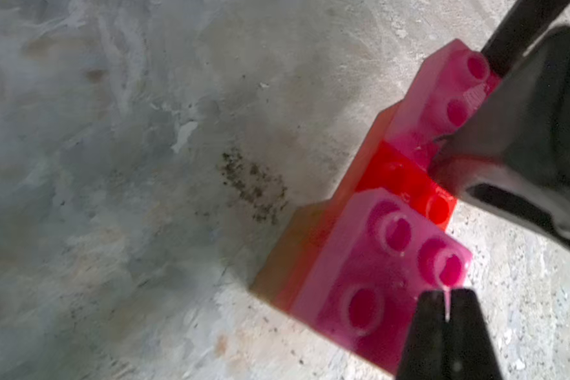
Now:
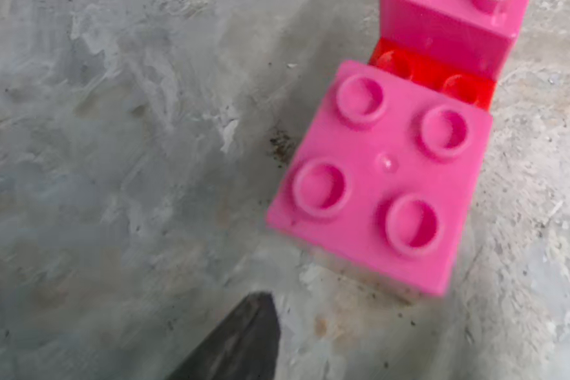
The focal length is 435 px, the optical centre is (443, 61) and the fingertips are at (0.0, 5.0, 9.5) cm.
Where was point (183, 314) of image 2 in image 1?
[90, 305]
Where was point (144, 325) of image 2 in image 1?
[44, 306]
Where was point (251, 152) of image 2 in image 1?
[201, 160]
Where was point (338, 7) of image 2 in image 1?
[321, 44]
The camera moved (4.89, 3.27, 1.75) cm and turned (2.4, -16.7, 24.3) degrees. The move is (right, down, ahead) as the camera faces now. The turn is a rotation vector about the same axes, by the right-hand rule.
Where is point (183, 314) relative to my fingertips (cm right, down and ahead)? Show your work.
In image 1: (90, 305)
Lens distortion: small
Without the rotation = (90, 305) rotated by (-2.4, 16.7, -24.3) degrees = (367, 381)
Shift in x = 367 - 183 = 184 px
Pixels from centre = 367 - 443 = -76 px
Depth = (focal length * move right - pixels from centre * move ahead) / shift = (435 * 4.89 - (-76) * 1.75) / 184 = (2127.15 - (-133)) / 184 = 2260.15 / 184 = 12.3 cm
Right of the camera ≈ -7.4 cm
Down from the camera ≈ 6.7 cm
From the fingertips = (right, down, depth) - fingertips = (-7.4, 6.7, 12.3) - (0.0, 5.0, 9.5) = (-7.4, 1.7, 2.8) cm
Would the fingertips close on that exact spot? no
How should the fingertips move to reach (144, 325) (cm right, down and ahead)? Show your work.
In image 1: (44, 306)
Lens distortion: small
Without the rotation = (44, 306) rotated by (-2.4, 16.7, -24.3) degrees = (335, 391)
Shift in x = 335 - 144 = 191 px
Pixels from centre = 335 - 443 = -108 px
Depth = (focal length * move right - pixels from centre * move ahead) / shift = (435 * 4.89 - (-108) * 1.75) / 191 = (2127.15 - (-189)) / 191 = 2316.15 / 191 = 12.1 cm
Right of the camera ≈ -8.3 cm
Down from the camera ≈ 6.9 cm
From the fingertips = (right, down, depth) - fingertips = (-8.3, 6.9, 12.1) - (0.0, 5.0, 9.5) = (-8.3, 1.9, 2.6) cm
Would the fingertips close on that exact spot? no
